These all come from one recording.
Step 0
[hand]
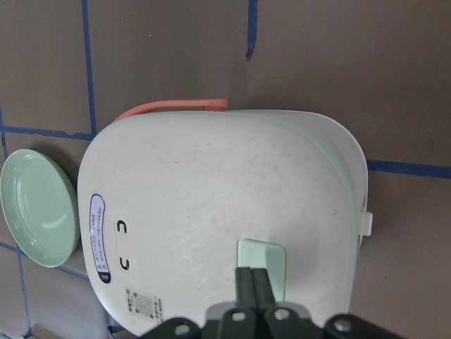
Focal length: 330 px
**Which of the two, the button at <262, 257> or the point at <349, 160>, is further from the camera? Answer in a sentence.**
I'd go with the point at <349, 160>.

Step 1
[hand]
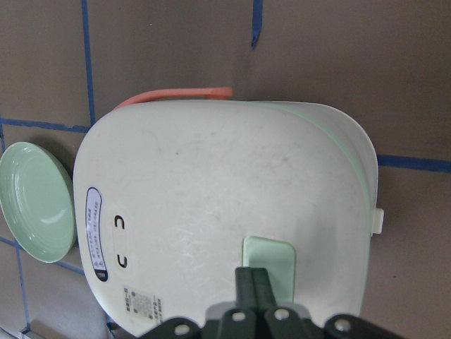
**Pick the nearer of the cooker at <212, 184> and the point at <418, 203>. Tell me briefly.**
Going with the cooker at <212, 184>.

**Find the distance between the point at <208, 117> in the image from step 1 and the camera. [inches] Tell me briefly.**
6.4 inches from the camera.

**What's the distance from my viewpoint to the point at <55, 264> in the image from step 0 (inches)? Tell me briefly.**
About 21.3 inches.

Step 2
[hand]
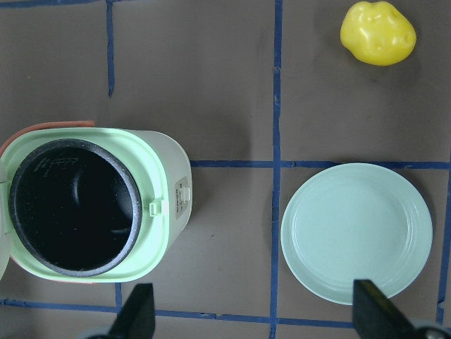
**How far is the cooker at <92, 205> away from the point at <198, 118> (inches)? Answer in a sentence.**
It comes to 7.5 inches.

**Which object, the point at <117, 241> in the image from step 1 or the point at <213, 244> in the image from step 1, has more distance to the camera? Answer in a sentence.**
The point at <117, 241> in the image from step 1 is the farther one.

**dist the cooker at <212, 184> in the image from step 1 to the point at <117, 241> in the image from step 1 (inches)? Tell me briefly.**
~3.1 inches

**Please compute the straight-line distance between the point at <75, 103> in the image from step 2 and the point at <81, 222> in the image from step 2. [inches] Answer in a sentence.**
It comes to 7.5 inches.

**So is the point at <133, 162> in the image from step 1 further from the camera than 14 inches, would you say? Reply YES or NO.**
NO

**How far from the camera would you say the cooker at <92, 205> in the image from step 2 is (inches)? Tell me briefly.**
Looks like 17.2 inches.

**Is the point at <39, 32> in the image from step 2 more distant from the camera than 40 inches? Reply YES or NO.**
NO

